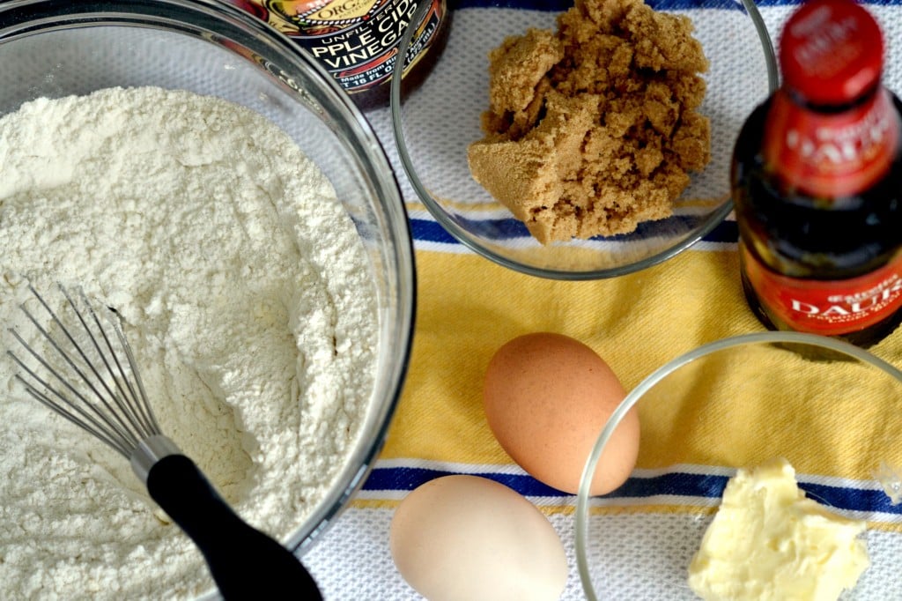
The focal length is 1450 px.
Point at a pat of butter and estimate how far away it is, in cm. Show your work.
Position in the image: (776, 544)
Edges: (702, 540), (866, 548)
Span in pixels = sqrt((866 - 702)**2 + (548 - 540)**2) = 164 px
True span ~ 4.9 cm
Distance = focal length * true span / span in pixels = 1450 * 4.9 / 164 = 43.3 cm
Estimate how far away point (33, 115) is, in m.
0.459
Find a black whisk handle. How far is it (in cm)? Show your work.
Position in the image: (226, 536)
Edges: (151, 467), (321, 599)
Span in pixels = sqrt((321 - 151)**2 + (599 - 467)**2) = 215 px
True span ~ 5.7 cm
Distance = focal length * true span / span in pixels = 1450 * 5.7 / 215 = 38.4 cm
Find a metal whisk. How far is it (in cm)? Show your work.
Position in the image: (151, 454)
Edges: (24, 305), (294, 597)
Span in pixels = sqrt((294 - 24)**2 + (597 - 305)**2) = 398 px
True span ~ 11.5 cm
Distance = focal length * true span / span in pixels = 1450 * 11.5 / 398 = 41.9 cm
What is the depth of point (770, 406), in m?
0.462
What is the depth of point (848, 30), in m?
0.326
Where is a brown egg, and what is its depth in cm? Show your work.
Position in the image: (558, 411)
Edges: (504, 345), (620, 484)
Span in pixels = sqrt((620 - 504)**2 + (484 - 345)**2) = 181 px
True span ~ 5.5 cm
Distance = focal length * true span / span in pixels = 1450 * 5.5 / 181 = 44.1 cm
